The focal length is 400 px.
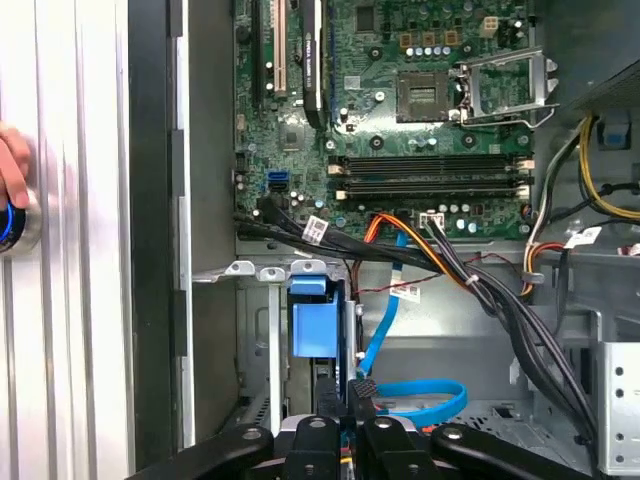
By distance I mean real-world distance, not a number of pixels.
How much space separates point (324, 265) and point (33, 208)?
322mm

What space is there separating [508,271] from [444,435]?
0.257 m

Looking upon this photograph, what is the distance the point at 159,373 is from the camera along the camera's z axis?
0.601ft

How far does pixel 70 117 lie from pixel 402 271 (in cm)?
33.7

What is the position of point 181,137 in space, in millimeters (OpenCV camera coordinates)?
(-64, -51, 187)

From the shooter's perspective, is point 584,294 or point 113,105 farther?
point 113,105

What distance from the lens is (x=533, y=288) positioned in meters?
0.295

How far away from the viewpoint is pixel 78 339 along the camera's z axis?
0.373 metres

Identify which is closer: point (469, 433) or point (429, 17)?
point (469, 433)

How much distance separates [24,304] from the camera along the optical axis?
376mm

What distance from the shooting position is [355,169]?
32.3cm

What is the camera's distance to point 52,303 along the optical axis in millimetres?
374

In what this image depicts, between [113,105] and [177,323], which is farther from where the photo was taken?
[113,105]

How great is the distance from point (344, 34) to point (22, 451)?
1.595 feet

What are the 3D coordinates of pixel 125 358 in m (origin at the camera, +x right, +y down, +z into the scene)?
(-0.180, 0.107, 0.370)

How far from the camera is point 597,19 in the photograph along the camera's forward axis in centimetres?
24.5

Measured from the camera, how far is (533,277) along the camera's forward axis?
0.954 ft

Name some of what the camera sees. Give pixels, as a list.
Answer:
- blue SATA cable [458,396]
